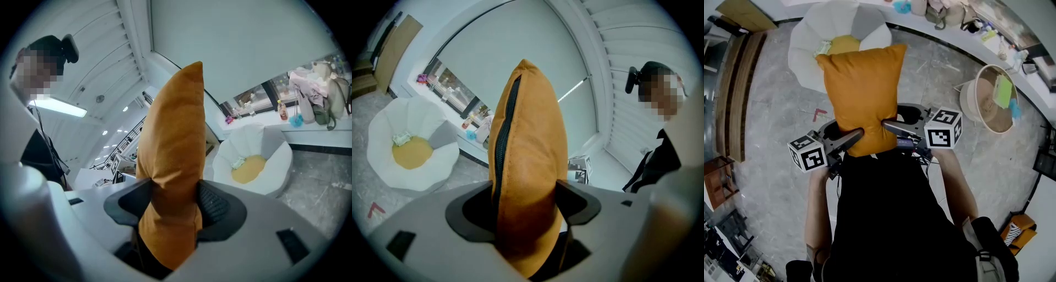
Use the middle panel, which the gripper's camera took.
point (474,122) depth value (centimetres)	116.3
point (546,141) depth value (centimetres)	8.8
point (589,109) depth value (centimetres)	158.7
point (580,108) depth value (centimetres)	150.1
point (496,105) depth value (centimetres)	104.5
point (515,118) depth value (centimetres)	7.9
